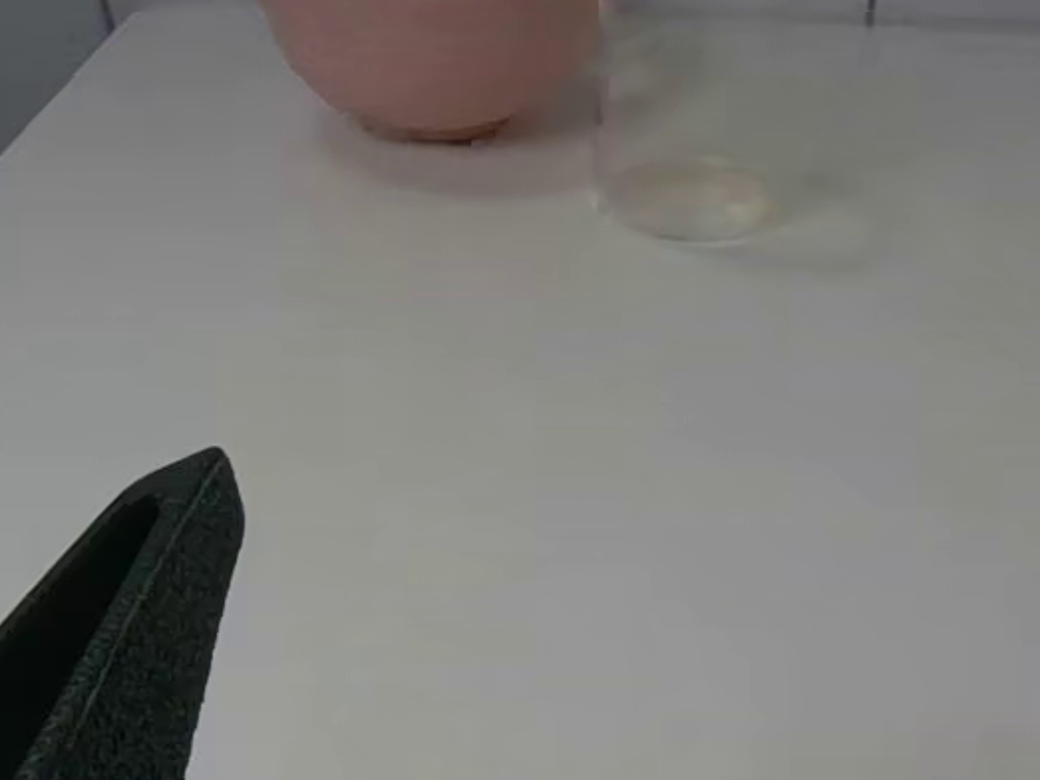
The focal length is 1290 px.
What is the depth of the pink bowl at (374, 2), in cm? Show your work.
Physical size ≈ 12.8 cm
Opposite edges: (269, 15), (597, 15)
Apparent size = 597 - 269 = 328 px
Distance = focal length · physical size / apparent size = 1290 · 12.8 / 328 = 50.3 cm
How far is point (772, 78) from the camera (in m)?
0.589
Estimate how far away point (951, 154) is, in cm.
53.7
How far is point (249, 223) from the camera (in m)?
0.486
